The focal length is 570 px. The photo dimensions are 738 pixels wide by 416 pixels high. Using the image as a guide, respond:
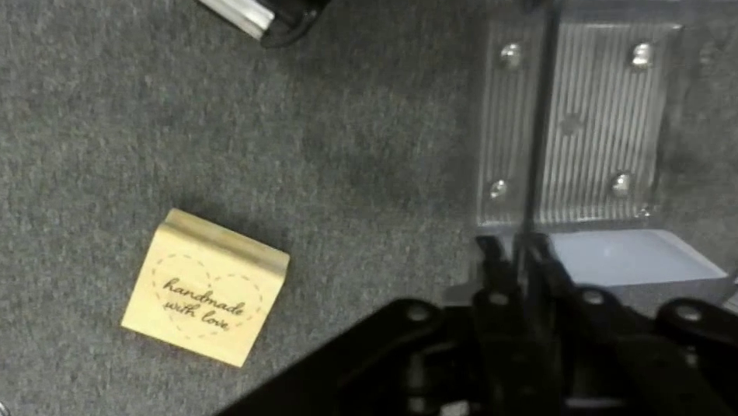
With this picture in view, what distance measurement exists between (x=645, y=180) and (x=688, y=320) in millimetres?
130

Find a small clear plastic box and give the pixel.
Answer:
[603, 119]

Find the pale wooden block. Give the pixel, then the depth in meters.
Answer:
(201, 295), 0.246 meters

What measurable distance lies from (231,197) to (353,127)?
6.1cm

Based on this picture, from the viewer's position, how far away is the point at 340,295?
0.267 metres

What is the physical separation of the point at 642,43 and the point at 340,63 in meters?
0.112

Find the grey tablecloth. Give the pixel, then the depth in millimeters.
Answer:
(349, 127), 233 millimeters

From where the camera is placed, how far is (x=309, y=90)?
0.227 metres

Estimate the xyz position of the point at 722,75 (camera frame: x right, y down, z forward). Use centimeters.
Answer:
(13.7, -5.2, 21.2)

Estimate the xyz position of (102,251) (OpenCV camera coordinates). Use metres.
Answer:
(-0.116, 0.019, 0.259)

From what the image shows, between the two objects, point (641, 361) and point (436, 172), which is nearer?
point (641, 361)

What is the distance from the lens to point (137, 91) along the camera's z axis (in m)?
0.228

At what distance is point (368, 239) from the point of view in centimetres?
25.4

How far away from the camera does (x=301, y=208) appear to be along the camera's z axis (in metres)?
0.249

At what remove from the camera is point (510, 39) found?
0.209 m

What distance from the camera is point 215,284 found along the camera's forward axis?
9.58 inches

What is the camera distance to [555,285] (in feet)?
0.444

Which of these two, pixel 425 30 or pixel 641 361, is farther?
pixel 425 30

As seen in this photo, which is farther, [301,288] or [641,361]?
[301,288]

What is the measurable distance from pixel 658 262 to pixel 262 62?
0.178m
